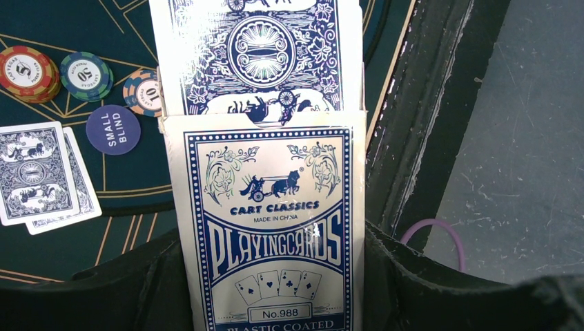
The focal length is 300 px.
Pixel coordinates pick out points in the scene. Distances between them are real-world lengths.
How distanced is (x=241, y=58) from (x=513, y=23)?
41.6 cm

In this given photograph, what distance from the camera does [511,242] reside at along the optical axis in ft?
1.26

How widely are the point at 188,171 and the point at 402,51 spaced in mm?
321

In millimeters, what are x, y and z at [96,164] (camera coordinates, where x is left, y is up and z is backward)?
(186, 1, -284)

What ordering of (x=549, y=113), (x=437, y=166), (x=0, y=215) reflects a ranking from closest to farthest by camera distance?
(x=0, y=215), (x=437, y=166), (x=549, y=113)

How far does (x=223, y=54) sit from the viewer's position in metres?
0.09

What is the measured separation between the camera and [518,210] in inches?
14.98

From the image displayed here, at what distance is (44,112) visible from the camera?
0.891 feet

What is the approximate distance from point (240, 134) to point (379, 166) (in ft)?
0.91

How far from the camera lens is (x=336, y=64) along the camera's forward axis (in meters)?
0.10

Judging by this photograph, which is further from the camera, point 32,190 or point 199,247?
point 32,190

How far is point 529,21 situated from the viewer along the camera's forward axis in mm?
361

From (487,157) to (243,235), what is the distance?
375mm

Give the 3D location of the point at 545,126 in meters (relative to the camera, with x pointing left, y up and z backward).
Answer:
(-0.332, 0.051, -0.378)

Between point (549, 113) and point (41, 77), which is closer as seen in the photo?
point (41, 77)

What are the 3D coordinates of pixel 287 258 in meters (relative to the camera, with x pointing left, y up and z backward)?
(0.002, -0.032, -0.102)

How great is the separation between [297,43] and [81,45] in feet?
0.90

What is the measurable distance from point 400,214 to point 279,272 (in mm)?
282

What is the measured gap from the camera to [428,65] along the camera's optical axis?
34.4 cm

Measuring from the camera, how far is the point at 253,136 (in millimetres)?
95

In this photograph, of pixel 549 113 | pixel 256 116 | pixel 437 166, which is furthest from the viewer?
pixel 549 113

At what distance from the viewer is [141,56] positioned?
28.4 centimetres

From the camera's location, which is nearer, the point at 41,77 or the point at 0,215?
the point at 41,77
